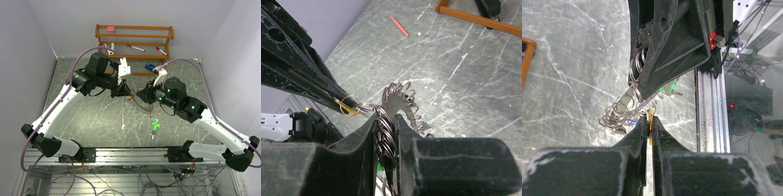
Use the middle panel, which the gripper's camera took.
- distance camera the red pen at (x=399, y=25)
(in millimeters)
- 598 mm
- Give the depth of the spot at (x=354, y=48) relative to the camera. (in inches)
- 26.0 in
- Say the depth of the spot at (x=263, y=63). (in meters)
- 0.104 m
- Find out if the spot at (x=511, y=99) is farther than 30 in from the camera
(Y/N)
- N
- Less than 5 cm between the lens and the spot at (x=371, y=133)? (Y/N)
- N
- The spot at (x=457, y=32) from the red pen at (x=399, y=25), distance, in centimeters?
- 21.3 cm
